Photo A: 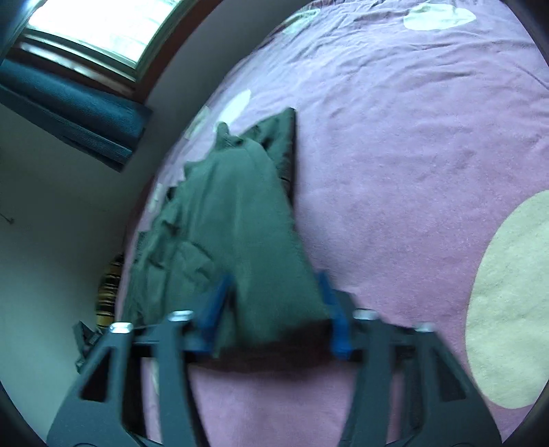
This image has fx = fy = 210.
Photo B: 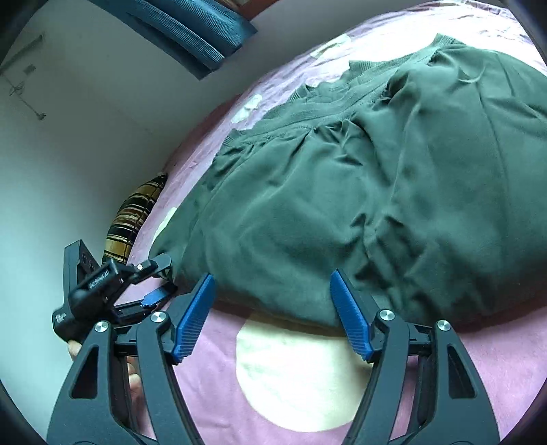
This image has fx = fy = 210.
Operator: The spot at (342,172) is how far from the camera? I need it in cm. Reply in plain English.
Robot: Approximately 13.7 cm.
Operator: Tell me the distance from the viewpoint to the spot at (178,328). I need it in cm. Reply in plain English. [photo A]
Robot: 6.9 cm.
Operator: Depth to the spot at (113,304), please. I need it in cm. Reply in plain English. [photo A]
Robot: It's roughly 62.6 cm from the lens.
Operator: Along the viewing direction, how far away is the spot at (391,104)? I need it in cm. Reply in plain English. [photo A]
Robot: The spot at (391,104) sits about 13.0 cm away.
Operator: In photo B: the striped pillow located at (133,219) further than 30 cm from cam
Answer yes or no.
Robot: Yes
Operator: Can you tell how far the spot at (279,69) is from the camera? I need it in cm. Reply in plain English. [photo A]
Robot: The depth is 27.6 cm.
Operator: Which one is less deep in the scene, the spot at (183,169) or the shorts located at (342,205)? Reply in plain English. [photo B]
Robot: the shorts located at (342,205)
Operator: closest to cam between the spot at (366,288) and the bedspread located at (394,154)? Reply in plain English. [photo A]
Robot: the spot at (366,288)
